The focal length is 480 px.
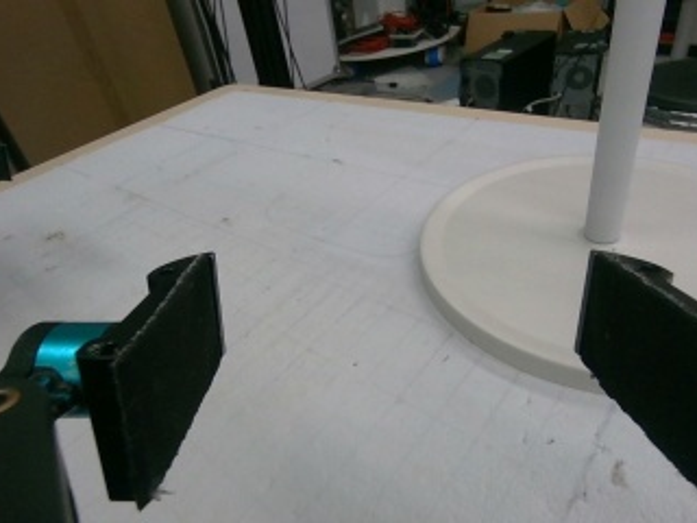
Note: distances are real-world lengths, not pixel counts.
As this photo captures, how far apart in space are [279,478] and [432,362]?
8.8 cm

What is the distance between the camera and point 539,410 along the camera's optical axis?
20.2 centimetres

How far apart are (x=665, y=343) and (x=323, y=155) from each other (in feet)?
1.319

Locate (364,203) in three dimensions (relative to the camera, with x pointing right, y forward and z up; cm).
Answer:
(1.3, 36.7, 4.5)

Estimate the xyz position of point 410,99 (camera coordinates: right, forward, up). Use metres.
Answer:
(0.297, 2.260, 0.777)

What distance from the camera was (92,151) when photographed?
1.897ft

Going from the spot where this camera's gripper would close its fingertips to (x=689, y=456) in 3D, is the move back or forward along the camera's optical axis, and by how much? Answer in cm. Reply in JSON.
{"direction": "back", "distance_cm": 4.2}

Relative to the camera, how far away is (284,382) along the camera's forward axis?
23.8 centimetres

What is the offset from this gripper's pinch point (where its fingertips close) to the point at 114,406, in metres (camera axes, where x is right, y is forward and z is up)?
(-0.040, -0.050, -0.013)

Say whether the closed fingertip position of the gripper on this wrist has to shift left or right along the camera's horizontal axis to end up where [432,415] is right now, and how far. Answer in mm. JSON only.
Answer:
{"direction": "right", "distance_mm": 28}

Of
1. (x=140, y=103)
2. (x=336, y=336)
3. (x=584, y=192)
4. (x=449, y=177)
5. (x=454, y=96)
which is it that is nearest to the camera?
(x=336, y=336)

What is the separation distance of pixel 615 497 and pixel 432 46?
8.957 ft

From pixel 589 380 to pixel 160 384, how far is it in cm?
18.8

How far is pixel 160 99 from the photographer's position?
75.97 inches

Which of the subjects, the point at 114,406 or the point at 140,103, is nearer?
the point at 114,406

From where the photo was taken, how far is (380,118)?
50.4 cm

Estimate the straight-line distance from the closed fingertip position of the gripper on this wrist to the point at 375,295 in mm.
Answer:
168

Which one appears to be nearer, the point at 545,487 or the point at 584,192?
the point at 545,487

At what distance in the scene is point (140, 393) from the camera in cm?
6.7

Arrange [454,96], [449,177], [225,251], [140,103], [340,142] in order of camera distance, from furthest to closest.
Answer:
[454,96]
[140,103]
[340,142]
[449,177]
[225,251]

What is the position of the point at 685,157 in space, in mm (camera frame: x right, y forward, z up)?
(247, 344, 76)

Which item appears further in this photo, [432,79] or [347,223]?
[432,79]

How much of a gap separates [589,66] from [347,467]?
162.5cm

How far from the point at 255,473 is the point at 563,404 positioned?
135 mm

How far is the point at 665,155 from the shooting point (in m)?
0.350

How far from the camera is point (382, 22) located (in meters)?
2.656

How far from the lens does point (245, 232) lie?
36.3 cm
